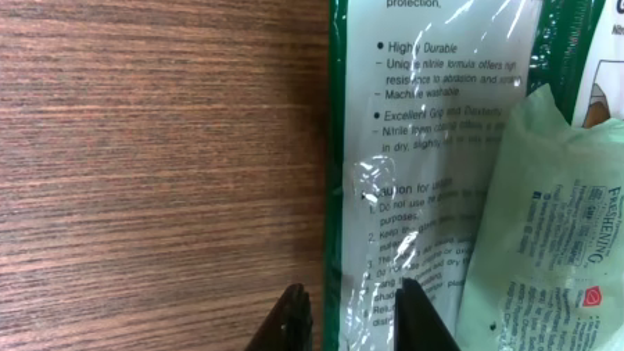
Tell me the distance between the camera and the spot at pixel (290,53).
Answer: I'd estimate 4.1 inches.
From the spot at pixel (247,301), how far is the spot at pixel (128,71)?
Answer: About 2.5 inches, straight-line.
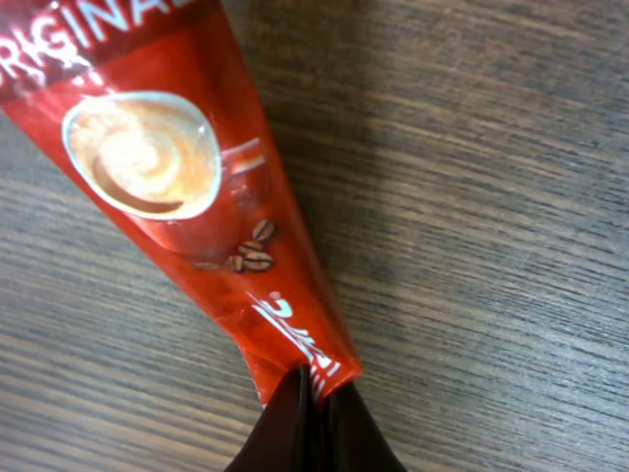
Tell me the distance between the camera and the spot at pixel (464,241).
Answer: I'd estimate 3.0 inches.
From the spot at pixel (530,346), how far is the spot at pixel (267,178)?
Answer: About 2.4 inches, straight-line.
